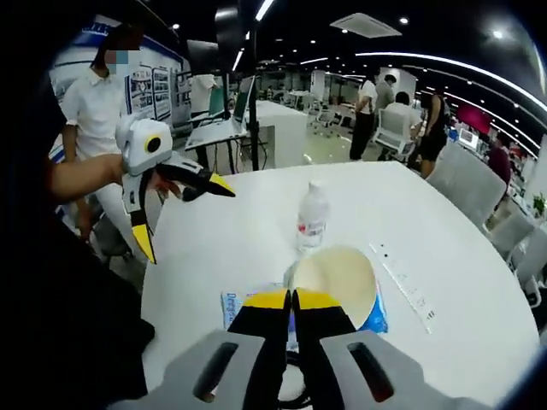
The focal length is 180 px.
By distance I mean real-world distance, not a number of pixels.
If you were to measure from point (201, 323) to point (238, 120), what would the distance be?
0.842 meters

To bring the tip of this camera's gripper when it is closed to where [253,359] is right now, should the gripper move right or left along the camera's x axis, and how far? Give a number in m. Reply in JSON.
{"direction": "left", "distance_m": 0.023}

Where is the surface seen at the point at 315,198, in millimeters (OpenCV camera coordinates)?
(49, -20, 328)

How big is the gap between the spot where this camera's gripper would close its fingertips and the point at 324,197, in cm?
23.3

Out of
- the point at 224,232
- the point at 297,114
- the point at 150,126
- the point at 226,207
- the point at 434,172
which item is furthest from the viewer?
the point at 297,114

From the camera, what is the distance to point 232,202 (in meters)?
0.558

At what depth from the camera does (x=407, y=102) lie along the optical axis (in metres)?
1.945

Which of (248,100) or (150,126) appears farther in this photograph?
(248,100)

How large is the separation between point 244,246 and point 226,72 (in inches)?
74.38

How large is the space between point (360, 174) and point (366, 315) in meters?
0.724

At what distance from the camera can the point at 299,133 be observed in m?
2.169

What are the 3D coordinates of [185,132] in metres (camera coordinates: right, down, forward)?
(-2.719, -2.029, 3.914)

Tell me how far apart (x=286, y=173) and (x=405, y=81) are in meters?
5.676

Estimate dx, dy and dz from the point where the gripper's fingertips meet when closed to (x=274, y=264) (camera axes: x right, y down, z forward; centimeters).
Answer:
(-4.3, 6.6, 26.0)

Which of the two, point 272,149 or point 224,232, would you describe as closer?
point 224,232

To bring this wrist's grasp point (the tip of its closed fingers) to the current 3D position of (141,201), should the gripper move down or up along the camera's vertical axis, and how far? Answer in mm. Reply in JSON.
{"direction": "up", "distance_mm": 66}

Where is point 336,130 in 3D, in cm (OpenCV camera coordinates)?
(118.5, -199.1, 413.6)

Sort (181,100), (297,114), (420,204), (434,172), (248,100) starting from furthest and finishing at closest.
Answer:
1. (181,100)
2. (297,114)
3. (434,172)
4. (248,100)
5. (420,204)

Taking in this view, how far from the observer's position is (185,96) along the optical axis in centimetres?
372.8

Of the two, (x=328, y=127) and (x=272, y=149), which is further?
(x=328, y=127)

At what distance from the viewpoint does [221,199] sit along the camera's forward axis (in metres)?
0.568

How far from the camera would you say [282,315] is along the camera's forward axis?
0.252 feet

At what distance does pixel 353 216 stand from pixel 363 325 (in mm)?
338

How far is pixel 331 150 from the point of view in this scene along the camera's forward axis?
3163mm

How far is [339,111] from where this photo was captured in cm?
428.3

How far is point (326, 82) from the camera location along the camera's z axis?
467.8 centimetres

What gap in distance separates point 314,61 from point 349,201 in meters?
6.051
